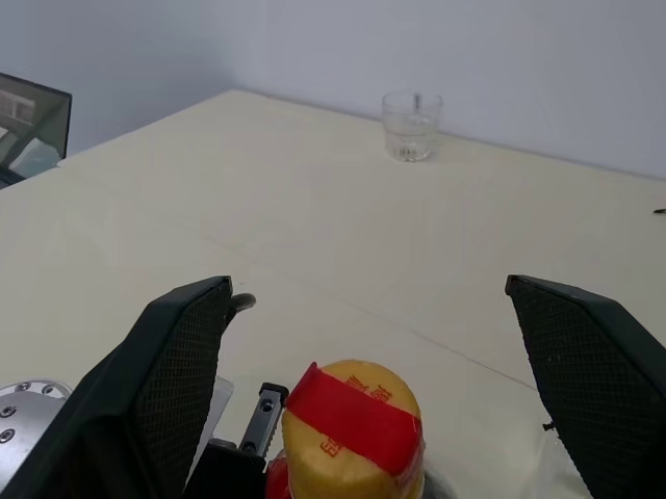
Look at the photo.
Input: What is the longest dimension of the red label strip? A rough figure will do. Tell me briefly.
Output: I'd guess 32 mm.
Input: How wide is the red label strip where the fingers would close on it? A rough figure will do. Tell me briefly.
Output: Looks like 12 mm.
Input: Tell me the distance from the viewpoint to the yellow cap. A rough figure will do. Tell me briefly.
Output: I'd estimate 87 mm.
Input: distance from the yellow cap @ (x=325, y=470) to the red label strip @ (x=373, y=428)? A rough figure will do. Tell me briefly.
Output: It's about 14 mm.
